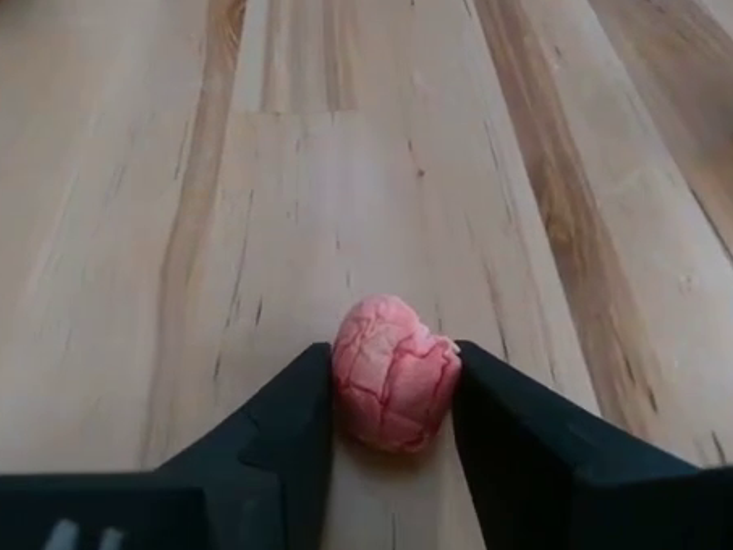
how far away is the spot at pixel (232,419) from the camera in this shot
About 72 mm.
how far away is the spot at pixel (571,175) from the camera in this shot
About 156 mm.
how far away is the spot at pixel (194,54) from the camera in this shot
About 190 mm.
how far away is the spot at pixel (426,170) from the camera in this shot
About 157 mm.
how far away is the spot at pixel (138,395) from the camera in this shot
About 115 mm.
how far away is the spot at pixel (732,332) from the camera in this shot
About 126 mm.
